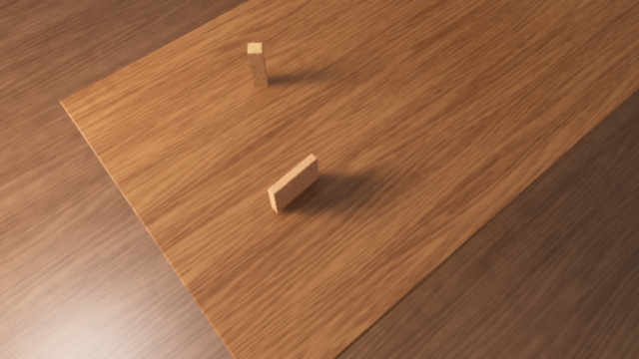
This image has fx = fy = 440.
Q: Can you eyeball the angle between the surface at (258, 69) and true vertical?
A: About 0 degrees.
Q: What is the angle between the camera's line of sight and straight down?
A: About 28 degrees.
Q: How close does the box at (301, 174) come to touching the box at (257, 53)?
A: About 16.5 cm.
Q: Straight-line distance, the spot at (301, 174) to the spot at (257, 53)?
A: About 18.9 cm.
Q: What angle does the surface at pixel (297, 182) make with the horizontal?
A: About 89 degrees.
